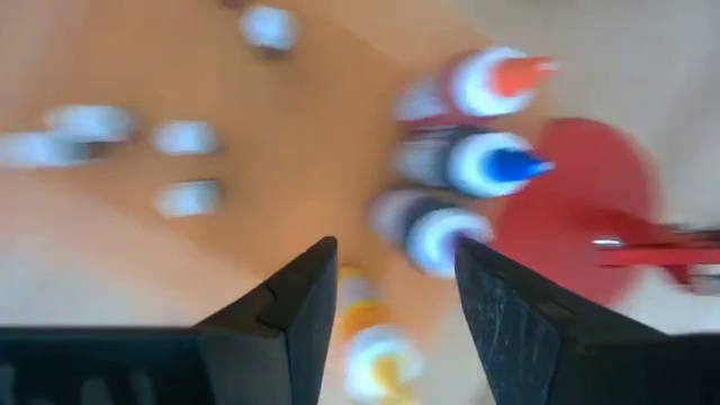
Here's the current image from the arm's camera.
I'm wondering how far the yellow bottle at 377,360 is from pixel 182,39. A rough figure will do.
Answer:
20cm
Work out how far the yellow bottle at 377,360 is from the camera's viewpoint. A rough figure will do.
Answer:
15cm
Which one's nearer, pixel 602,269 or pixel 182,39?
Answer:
pixel 182,39
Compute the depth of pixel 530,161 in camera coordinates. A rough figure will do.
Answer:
14cm
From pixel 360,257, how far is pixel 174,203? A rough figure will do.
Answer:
12cm
